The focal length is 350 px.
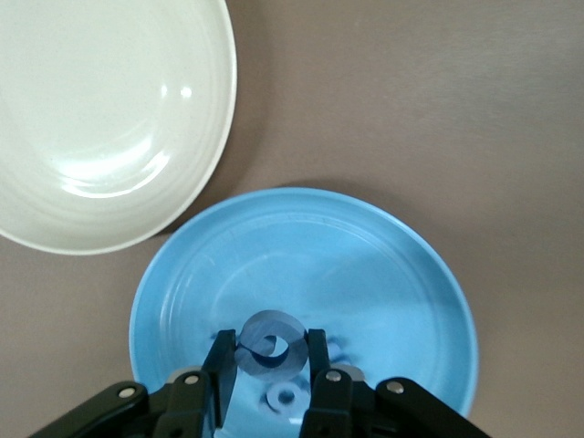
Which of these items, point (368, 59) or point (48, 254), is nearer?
point (368, 59)

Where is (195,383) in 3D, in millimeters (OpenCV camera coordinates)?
(-32, 53, 113)

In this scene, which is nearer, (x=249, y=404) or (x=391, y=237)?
(x=391, y=237)

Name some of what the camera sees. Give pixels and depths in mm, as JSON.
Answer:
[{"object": "blue plate", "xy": [383, 275], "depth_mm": 209}, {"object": "round blue letter", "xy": [271, 345], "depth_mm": 151}]

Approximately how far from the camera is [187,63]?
199mm

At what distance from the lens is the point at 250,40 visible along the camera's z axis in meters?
0.20

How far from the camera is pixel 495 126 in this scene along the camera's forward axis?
193 millimetres

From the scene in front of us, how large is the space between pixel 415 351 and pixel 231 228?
0.13 metres

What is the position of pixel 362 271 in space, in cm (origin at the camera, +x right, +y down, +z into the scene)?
(4.1, 3.0, 21.0)

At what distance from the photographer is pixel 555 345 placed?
0.21 metres

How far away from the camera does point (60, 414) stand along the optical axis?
261mm

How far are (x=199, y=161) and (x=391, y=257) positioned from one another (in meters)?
0.12

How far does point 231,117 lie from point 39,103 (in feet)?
0.43

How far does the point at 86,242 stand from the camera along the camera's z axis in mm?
210

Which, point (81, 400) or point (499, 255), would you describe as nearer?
point (499, 255)

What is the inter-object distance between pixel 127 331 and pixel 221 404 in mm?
147

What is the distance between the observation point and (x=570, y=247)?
0.654 ft

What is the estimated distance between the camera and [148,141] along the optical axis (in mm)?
213
